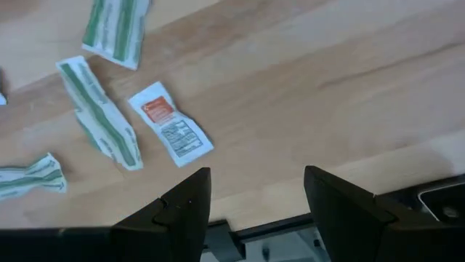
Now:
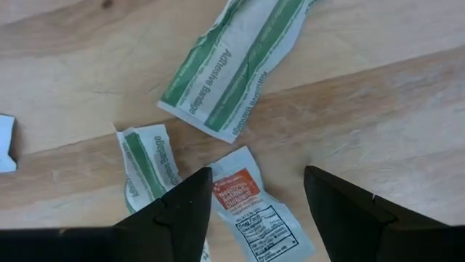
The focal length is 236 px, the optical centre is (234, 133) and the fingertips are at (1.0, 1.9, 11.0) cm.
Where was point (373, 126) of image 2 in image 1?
[226, 48]
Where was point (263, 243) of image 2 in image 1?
[180, 143]
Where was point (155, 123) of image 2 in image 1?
[77, 55]
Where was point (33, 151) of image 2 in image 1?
[14, 88]
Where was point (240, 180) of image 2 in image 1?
[160, 103]
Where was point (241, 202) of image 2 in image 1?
[163, 118]
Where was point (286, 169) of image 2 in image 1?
[181, 87]
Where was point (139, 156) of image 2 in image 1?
[74, 80]
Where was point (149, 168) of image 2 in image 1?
[83, 89]
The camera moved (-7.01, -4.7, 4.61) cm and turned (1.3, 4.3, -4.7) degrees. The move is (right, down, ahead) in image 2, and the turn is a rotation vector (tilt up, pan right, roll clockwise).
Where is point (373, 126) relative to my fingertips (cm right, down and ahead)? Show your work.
In image 1: (226, 48)
Lens distortion: small
Without the rotation = (226, 48) rotated by (-1.3, -4.3, 4.7) degrees = (215, 53)
Disparity in x = 215 - 373 = -158 px
Pixels from centre = 215 - 234 = -19 px
Depth = (focal length * move right - pixels from centre * move ahead) / disparity = (236 * (-7.01) - (-19) * 4.61) / (-158) = (-1654.36 - (-87.59)) / (-158) = -1566.77 / (-158) = 9.9 cm
Right of the camera = (x - centre x) * depth / focal length = (373 - 234) * 9.9 / 236 = 5.8 cm
Down from the camera = (y - centre y) * depth / focal length = (126 - 133) * 9.9 / 236 = -0.3 cm
From the fingertips = (right, down, depth) - fingertips = (5.8, -0.3, 9.9) - (1.0, 1.9, 11.0) = (4.8, -2.2, -1.1) cm
Would closing now pinch that exact spot? no
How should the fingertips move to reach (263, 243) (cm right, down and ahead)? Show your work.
In image 1: (180, 143)
Lens distortion: small
Without the rotation = (180, 143) rotated by (-1.3, -4.3, 4.7) degrees = (160, 143)
Disparity in x = 160 - 263 = -103 px
Pixels from centre = 160 - 234 = -74 px
Depth = (focal length * move right - pixels from centre * move ahead) / disparity = (236 * (-7.01) - (-74) * 4.61) / (-103) = (-1654.36 - (-341.14)) / (-103) = -1313.22 / (-103) = 12.7 cm
Right of the camera = (x - centre x) * depth / focal length = (263 - 234) * 12.7 / 236 = 1.6 cm
Down from the camera = (y - centre y) * depth / focal length = (243 - 133) * 12.7 / 236 = 5.9 cm
From the fingertips = (right, down, depth) - fingertips = (1.6, 5.9, 12.7) - (1.0, 1.9, 11.0) = (0.6, 4.0, 1.7) cm
Would closing now pinch that exact spot? no
